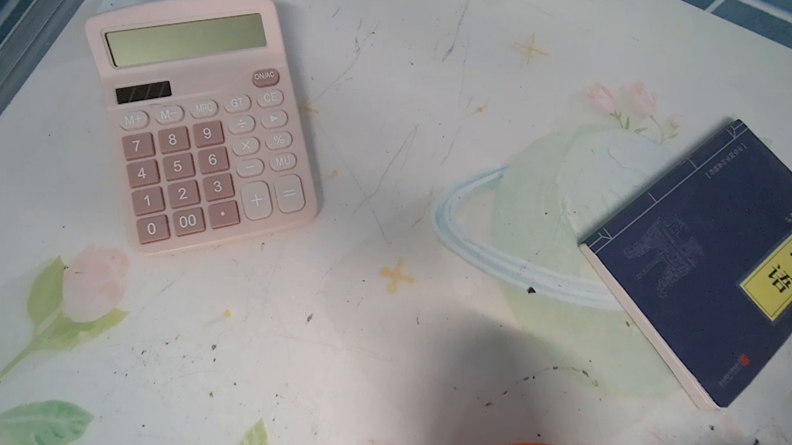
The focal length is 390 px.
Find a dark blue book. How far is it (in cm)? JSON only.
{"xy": [719, 256], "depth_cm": 28.0}
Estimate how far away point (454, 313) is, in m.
0.259
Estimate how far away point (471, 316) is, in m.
0.260
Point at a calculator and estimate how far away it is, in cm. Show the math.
Location: (210, 149)
Edge pixels: (113, 138), (295, 100)
Apparent span = sqrt((295 - 113)^2 + (138 - 100)^2) = 186 px
Actual span ≈ 11.4 cm
Distance from the camera = focal length * actual span / apparent span = 390 * 11.4 / 186 = 23.9 cm
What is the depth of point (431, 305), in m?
0.259
